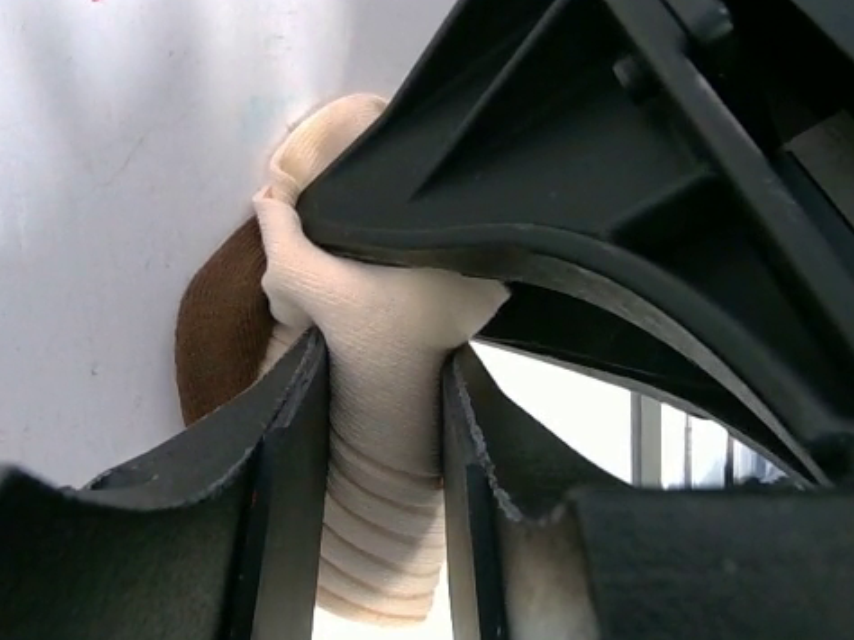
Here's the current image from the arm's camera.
1. How far are the tips of the gripper jaws from the cream sock at [366, 552]? A rough figure will do.
approx. 4 cm
